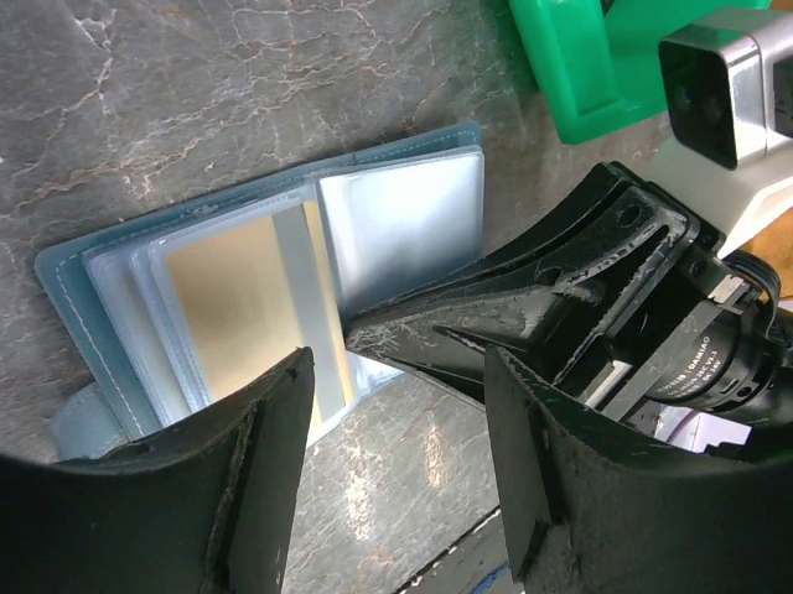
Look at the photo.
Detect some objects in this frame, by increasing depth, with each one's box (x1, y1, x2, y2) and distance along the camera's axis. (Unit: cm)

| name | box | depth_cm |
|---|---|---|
| blue fabric book | [36, 124, 483, 457] | 13.9 |
| green plastic bin | [510, 0, 771, 144] | 20.3 |

